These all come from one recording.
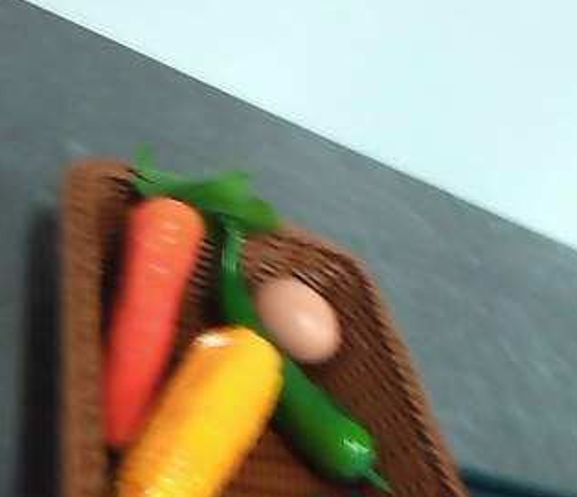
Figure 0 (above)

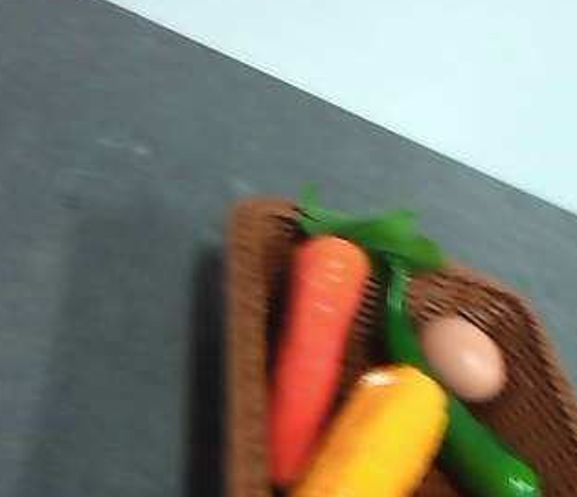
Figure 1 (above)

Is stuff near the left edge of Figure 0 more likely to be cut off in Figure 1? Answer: No.
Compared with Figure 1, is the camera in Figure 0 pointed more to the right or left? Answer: Right.
